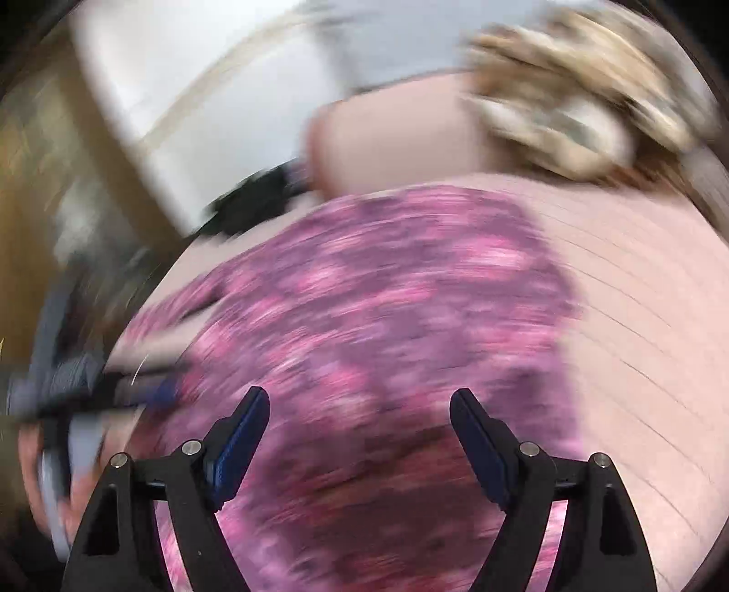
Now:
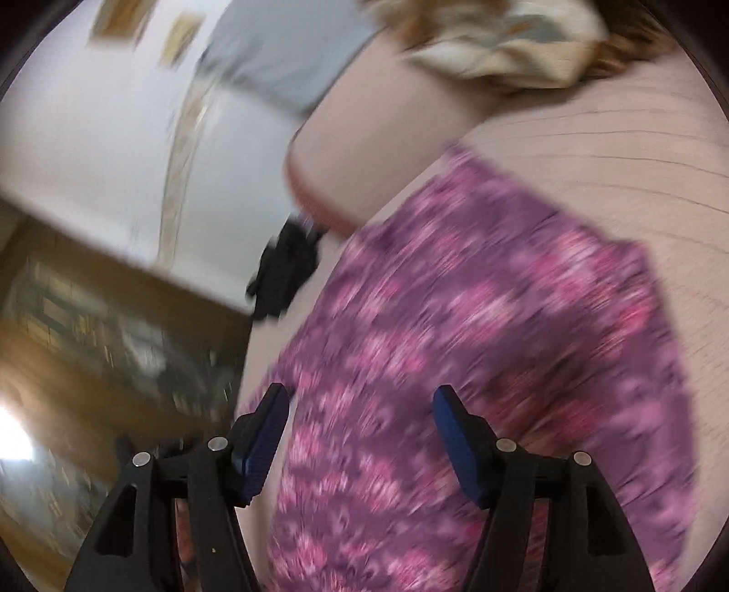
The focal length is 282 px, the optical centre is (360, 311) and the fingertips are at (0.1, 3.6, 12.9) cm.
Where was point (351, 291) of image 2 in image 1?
[320, 231]
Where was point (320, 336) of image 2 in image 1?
[276, 252]
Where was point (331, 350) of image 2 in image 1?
[280, 266]
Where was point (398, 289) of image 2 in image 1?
[367, 242]
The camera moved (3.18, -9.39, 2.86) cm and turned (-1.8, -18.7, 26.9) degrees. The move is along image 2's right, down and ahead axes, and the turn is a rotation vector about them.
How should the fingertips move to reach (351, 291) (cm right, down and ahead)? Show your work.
Match in image 1: (320, 231)
Lens distortion: small
Corrected for the turn = (320, 231) rotated by (1.8, 18.7, -26.9) degrees = (375, 228)
Parallax in y = 228 - 291 = -63 px
Pixels from centre = 228 - 311 = -83 px
Depth = (focal length · move down - pixels from centre · move ahead) / parallax = (282 · (-9.39) - (-83) · 2.86) / (-63) = (-2647.98 - (-237.38)) / (-63) = -2410.6 / (-63) = 38.3 cm
Right of the camera = (x - centre x) · depth / focal length = (351 - 360) · 38.3 / 282 = -1.2 cm
Down from the camera = (y - centre y) · depth / focal length = (291 - 311) · 38.3 / 282 = -2.7 cm
From the fingertips = (right, down, depth) - fingertips = (-1.2, -2.7, 38.3) - (0.1, 3.6, 12.9) = (-1.3, -6.3, 25.4) cm
Between the fingers? no
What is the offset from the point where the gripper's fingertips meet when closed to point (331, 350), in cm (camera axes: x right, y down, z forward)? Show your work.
Match in image 1: (280, 266)
Lens distortion: small
Corrected for the turn = (280, 266) rotated by (1.8, 18.7, -26.9) degrees = (358, 278)
Parallax in y = 278 - 350 = -72 px
Pixels from centre = 278 - 311 = -33 px
Depth = (focal length · move down - pixels from centre · move ahead) / parallax = (282 · (-9.39) - (-33) · 2.86) / (-72) = (-2647.98 - (-94.38)) / (-72) = -2553.6 / (-72) = 35.5 cm
Right of the camera = (x - centre x) · depth / focal length = (331 - 360) · 35.5 / 282 = -3.7 cm
Down from the camera = (y - centre y) · depth / focal length = (350 - 311) · 35.5 / 282 = 4.9 cm
From the fingertips = (right, down, depth) - fingertips = (-3.7, 4.9, 35.5) - (0.1, 3.6, 12.9) = (-3.8, 1.3, 22.6) cm
Between the fingers? no
